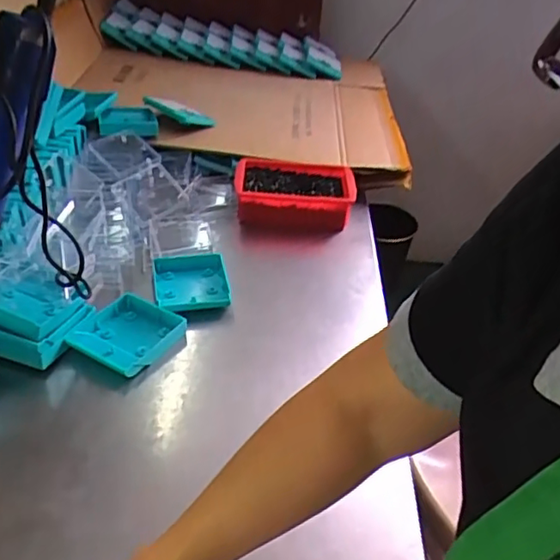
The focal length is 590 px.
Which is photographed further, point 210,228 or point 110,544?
point 210,228

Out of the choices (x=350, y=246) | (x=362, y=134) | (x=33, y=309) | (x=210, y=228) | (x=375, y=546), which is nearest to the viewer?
(x=375, y=546)

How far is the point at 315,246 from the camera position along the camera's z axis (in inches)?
38.75

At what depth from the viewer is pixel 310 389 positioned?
1.454ft

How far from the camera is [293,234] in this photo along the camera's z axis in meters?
0.99

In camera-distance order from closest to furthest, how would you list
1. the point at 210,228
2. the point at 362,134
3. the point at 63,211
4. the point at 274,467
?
1. the point at 274,467
2. the point at 63,211
3. the point at 210,228
4. the point at 362,134

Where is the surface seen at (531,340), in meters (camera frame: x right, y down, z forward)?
(0.111, 0.027, 0.262)

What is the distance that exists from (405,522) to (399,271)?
168.8cm

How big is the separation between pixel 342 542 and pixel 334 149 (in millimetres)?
920

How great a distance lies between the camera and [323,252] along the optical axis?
0.98 m

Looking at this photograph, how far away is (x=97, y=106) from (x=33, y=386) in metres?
0.57

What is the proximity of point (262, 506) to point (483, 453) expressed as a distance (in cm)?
19.4

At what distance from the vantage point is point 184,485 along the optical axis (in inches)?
24.61

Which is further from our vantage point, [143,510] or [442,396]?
[143,510]

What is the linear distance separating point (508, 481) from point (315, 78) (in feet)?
4.65

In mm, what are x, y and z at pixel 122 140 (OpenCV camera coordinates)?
(-275, -244, 1036)

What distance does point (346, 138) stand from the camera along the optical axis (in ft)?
4.36

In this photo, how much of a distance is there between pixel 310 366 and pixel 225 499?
1.187ft

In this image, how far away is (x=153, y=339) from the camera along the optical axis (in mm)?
761

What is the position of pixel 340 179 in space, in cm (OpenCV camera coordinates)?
(11.1, -18.6, 109.0)

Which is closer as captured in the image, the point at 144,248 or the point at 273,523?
the point at 273,523

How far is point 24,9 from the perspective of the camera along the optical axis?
17.78 inches

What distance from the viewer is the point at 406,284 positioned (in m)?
2.23
